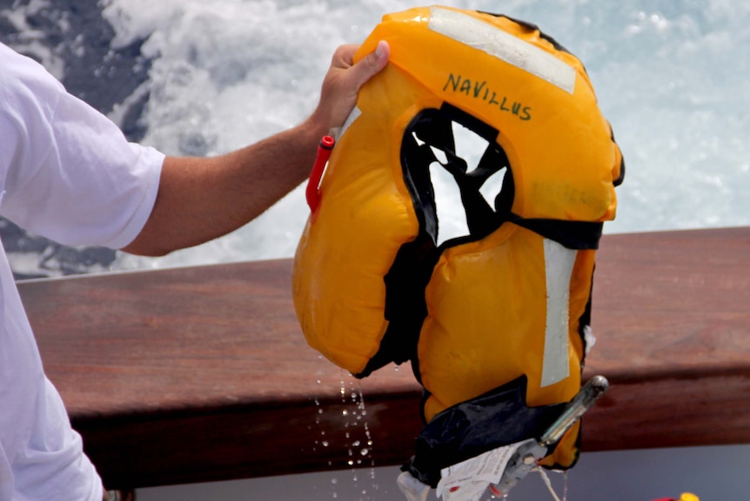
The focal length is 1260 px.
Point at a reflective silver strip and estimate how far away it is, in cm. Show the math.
Position in the image: (557, 312)
Opposite edges: (553, 383), (559, 244)
Apparent size = sqrt((559 - 553)^2 + (383 - 244)^2) = 139 px
Physical size ≈ 19.0 cm
Depth = focal length * physical size / apparent size = 1260 * 19.0 / 139 = 172.2 cm
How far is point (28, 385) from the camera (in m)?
1.825
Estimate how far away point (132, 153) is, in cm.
191.5
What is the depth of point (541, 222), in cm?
166.1
